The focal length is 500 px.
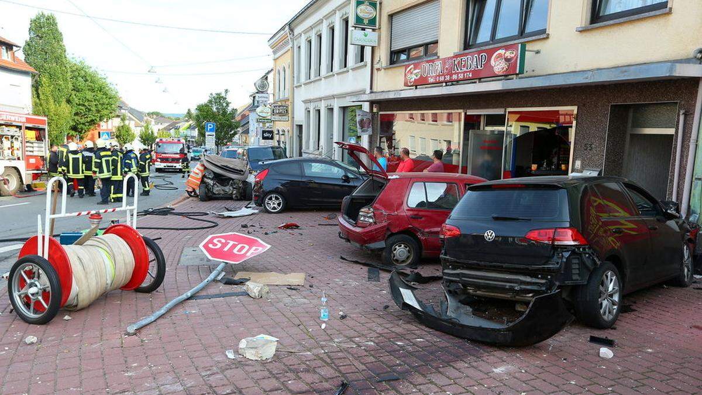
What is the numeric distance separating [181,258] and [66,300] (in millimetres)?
3099

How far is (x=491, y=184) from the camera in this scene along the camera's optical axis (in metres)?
5.54

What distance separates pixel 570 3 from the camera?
10383 millimetres

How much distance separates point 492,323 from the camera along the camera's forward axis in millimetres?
4961

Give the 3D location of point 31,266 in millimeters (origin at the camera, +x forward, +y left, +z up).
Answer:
(5141, 3252, -703)

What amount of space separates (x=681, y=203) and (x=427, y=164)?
7.73 metres

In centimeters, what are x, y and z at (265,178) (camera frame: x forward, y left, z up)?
(1389, 234, 53)

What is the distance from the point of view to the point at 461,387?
12.6 feet

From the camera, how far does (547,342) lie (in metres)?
4.76

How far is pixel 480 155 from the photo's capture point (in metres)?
13.5

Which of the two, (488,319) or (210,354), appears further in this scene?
(488,319)

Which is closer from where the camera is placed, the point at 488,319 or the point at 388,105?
the point at 488,319

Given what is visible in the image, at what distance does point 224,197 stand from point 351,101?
5965mm

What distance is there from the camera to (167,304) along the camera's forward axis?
566 centimetres

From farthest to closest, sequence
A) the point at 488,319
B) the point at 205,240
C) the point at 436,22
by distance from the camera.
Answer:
the point at 436,22 > the point at 205,240 > the point at 488,319

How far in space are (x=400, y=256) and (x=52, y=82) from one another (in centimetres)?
6061

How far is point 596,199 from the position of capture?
534 cm

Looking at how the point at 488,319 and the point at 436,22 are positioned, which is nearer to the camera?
the point at 488,319

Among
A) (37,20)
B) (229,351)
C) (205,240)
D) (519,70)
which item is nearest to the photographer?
(229,351)

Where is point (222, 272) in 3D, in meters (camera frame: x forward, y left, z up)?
(7.11, 1.82, -1.06)

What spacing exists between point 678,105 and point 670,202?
8.69ft

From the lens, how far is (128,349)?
4.48m

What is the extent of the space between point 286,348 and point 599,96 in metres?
8.23
